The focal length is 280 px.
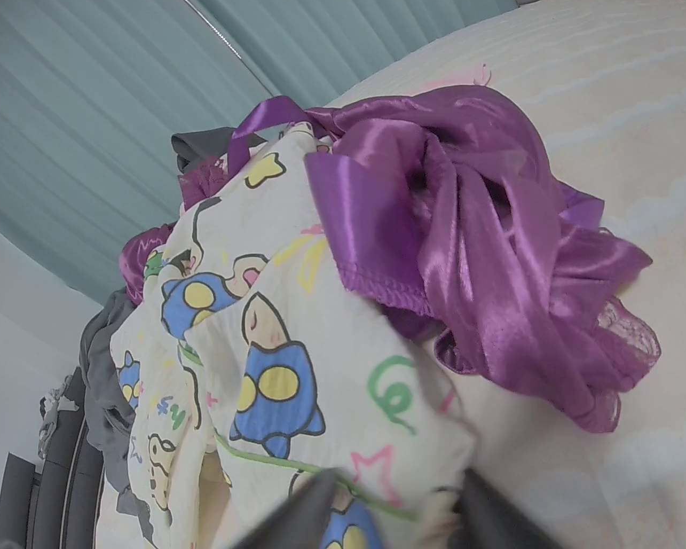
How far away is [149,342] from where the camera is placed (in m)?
0.155

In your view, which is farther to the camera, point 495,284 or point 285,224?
point 285,224

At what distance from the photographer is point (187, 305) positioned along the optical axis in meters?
0.101

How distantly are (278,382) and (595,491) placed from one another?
3.81 inches

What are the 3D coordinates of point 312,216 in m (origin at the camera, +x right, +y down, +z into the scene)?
(-0.010, -0.020, 0.096)

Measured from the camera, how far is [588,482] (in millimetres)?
39

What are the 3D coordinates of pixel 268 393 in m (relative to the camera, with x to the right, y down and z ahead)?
(-0.025, 0.038, 0.084)

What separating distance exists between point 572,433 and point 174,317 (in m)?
0.138

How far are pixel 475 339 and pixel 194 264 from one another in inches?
4.61

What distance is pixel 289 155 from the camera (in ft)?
0.395

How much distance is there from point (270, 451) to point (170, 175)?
1.573 meters

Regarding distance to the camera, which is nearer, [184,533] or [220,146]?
[184,533]

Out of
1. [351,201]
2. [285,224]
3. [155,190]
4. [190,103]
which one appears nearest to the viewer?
[351,201]

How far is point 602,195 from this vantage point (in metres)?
0.088

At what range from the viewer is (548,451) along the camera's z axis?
5.1 cm

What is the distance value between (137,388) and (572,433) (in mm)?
226

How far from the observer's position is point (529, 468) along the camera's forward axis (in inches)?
2.02

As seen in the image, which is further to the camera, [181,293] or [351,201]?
[181,293]

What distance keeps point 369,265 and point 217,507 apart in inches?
5.76

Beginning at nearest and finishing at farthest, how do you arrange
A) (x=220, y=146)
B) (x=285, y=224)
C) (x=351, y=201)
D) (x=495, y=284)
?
(x=495, y=284) → (x=351, y=201) → (x=285, y=224) → (x=220, y=146)

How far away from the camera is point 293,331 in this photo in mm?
85

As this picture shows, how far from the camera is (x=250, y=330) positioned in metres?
0.092

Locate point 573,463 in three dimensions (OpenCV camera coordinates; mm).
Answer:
(59, 47, 45)
